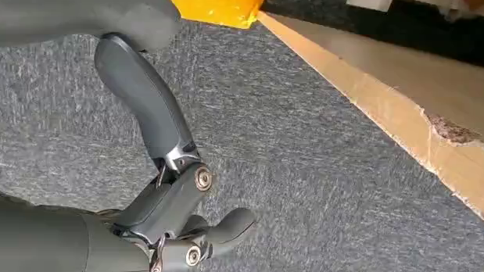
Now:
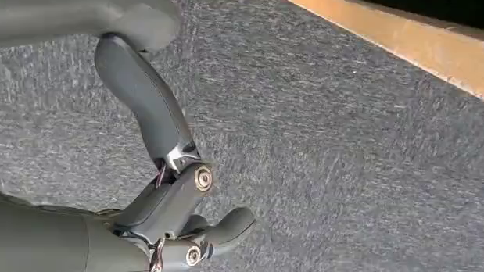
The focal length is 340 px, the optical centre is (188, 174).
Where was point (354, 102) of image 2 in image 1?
[351, 130]
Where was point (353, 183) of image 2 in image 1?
[352, 211]
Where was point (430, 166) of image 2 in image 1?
[429, 196]
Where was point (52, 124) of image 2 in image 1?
[55, 146]
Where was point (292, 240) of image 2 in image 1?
[291, 266]
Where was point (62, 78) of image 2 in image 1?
[66, 102]
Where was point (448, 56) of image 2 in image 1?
[393, 114]
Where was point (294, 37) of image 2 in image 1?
[291, 67]
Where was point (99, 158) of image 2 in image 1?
[100, 180]
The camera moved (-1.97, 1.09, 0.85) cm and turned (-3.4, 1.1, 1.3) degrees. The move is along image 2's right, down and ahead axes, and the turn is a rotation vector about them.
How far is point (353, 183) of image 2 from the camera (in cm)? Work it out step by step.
Match in image 1: (352, 211)
Lens distortion: small
Corrected for the turn = (352, 211) rotated by (3.4, -1.1, -1.3) degrees = (344, 187)
Parallax in x = 344 − 353 = -9 px, too small to triangulate
Estimated depth ≈ 90.4 cm
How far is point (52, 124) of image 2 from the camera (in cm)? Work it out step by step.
Match in image 1: (55, 146)
Lens distortion: small
Corrected for the turn = (55, 146) rotated by (3.4, -1.1, -1.3) degrees = (46, 128)
Parallax in x = 46 − 52 = -6 px, too small to triangulate
Estimated depth ≈ 87.1 cm
